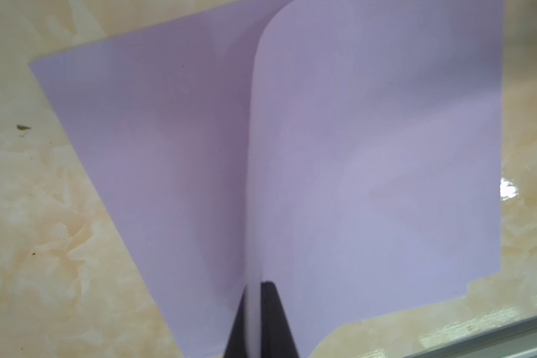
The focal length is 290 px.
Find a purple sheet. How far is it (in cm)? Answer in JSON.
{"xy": [357, 52], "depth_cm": 13.3}
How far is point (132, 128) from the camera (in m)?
0.139
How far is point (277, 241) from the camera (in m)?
0.162
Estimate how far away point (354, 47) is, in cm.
13.2
